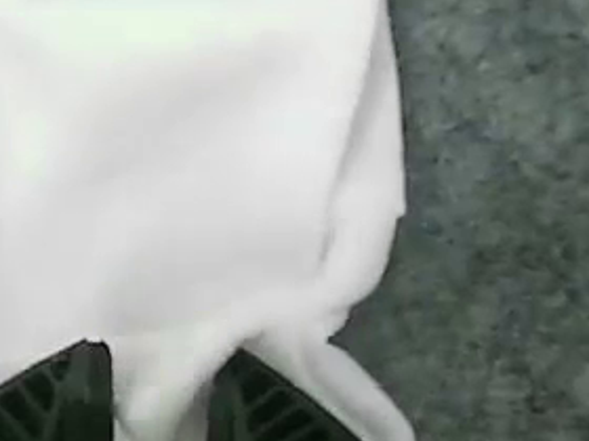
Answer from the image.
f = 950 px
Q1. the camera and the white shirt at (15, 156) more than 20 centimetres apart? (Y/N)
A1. N

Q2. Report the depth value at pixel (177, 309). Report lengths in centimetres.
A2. The depth is 12.5 centimetres.

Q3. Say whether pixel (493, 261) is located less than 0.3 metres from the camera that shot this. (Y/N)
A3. Y

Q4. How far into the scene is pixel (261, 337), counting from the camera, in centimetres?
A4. About 12.7 centimetres from the camera.

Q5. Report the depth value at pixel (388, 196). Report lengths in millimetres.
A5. It's roughly 122 millimetres from the lens.

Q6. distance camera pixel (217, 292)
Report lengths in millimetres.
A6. Somewhere near 124 millimetres.

